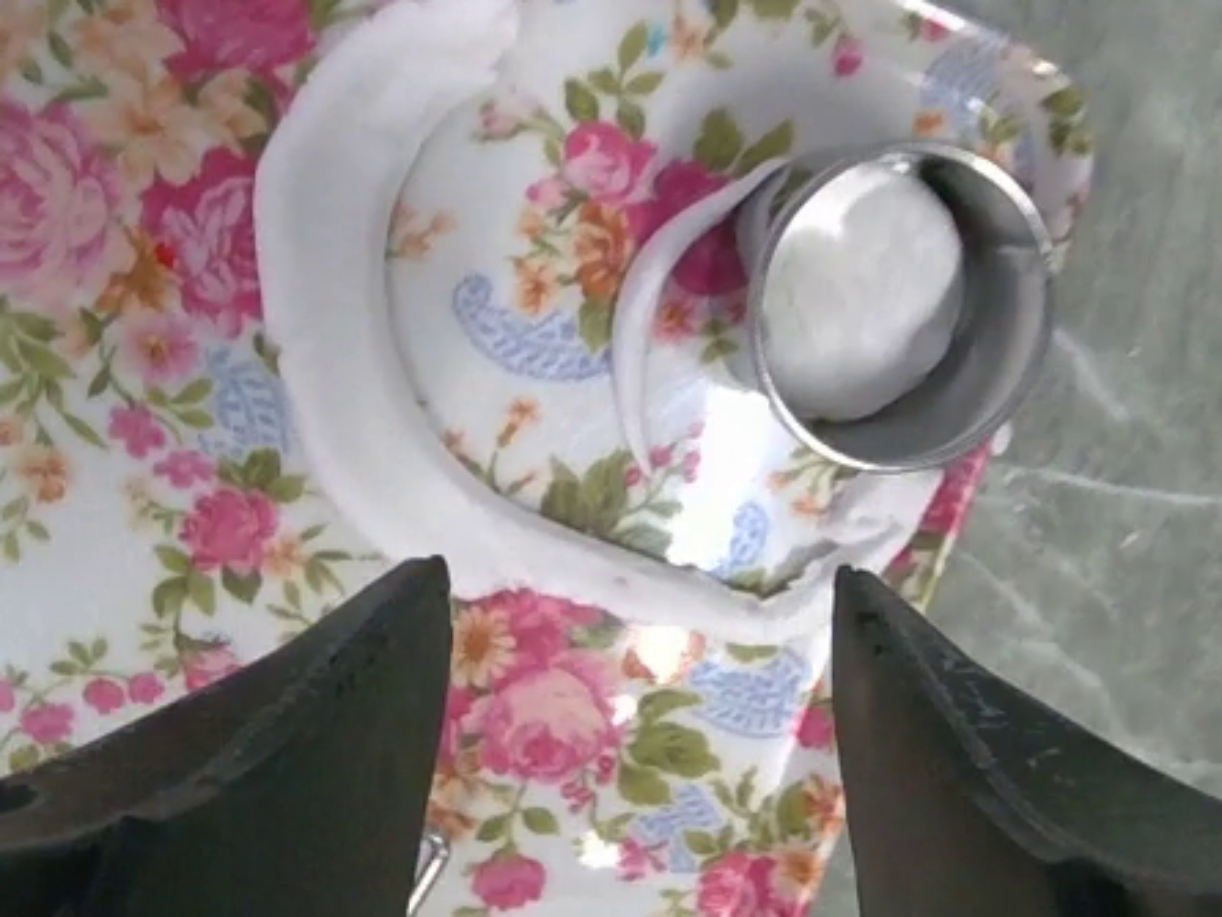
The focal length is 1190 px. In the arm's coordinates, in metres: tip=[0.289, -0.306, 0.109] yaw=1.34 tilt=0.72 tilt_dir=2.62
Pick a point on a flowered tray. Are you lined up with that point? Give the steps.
Flowered tray: at (48, 539)
Going straight down, the gripper lands at: (542, 446)
Error right in the picture ≈ -0.092 m
Error up in the picture ≈ -0.014 m
Picture right, in the arm's axes = (cos(yaw), sin(yaw)) = (cos(1.34), sin(1.34)) = (0.229, 0.973)
Picture up, in the arm's axes = (-sin(yaw), cos(yaw)) = (-0.973, 0.229)
Move = error right × picture right + error up × picture up = -0.092 × (0.229, 0.973) + (-0.014) × (-0.973, 0.229) = (-0.007, -0.093) m
Goal = tip + move = (0.289, -0.306) + (-0.007, -0.093) = (0.282, -0.399) m
Distance to move = √((-0.007)² + (-0.093)²) = 0.093 m
Lined up (within 0.02 m)? 0.093 ≥ 0.02, so no
